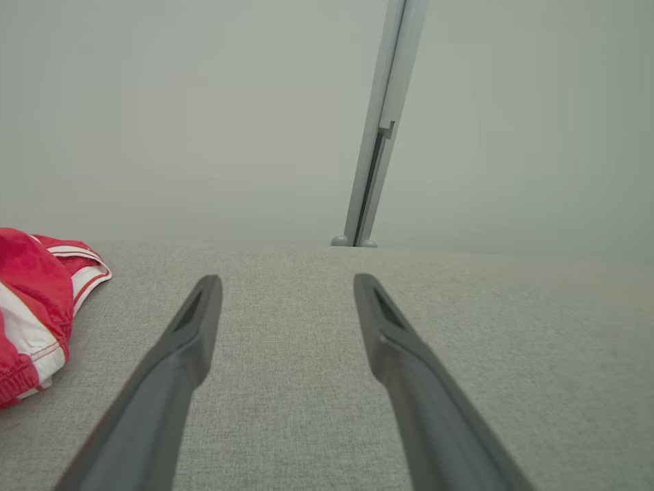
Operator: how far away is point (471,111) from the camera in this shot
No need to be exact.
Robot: around 71 centimeters
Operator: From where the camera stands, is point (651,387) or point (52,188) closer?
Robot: point (651,387)
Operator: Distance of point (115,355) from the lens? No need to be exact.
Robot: around 23 centimeters
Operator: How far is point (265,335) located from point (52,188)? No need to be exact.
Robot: around 67 centimeters
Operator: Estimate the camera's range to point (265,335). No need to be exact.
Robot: around 28 centimeters
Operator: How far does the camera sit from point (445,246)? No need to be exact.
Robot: around 85 centimeters
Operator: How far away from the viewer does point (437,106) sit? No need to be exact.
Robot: around 69 centimeters
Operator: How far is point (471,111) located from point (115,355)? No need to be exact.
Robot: around 74 centimeters
